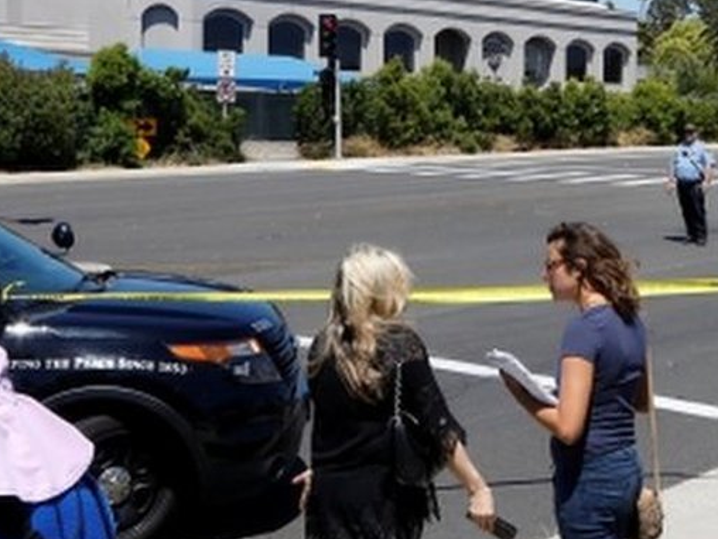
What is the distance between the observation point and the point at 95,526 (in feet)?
10.4

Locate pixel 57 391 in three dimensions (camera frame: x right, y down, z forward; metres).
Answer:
(-1.28, 0.52, 7.13)

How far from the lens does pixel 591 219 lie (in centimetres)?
2847

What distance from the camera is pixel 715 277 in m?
19.6

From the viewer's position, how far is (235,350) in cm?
744

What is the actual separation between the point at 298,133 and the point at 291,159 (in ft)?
5.02

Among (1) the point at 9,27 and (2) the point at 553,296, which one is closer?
(2) the point at 553,296

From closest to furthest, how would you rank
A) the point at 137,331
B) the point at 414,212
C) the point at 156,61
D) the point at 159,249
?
the point at 137,331, the point at 159,249, the point at 414,212, the point at 156,61

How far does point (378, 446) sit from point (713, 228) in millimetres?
22582

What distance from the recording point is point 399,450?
5.07 m

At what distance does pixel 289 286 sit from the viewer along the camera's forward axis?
18.1 metres

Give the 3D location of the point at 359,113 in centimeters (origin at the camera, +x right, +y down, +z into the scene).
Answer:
(2, -489, 5339)

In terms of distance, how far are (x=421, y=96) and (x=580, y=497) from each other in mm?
49763

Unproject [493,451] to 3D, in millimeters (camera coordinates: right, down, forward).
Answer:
(773, 1047, 9838)

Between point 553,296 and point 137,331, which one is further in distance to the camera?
point 137,331

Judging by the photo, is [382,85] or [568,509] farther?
[382,85]

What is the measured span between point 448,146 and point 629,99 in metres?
11.6

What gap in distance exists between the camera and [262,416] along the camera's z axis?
743 cm

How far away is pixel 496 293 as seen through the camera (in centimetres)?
1014

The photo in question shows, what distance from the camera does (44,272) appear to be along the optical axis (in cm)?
804

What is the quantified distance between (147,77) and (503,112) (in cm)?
1754

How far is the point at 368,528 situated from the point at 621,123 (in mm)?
60029

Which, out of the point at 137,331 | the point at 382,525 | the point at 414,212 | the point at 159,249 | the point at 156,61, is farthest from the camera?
the point at 156,61
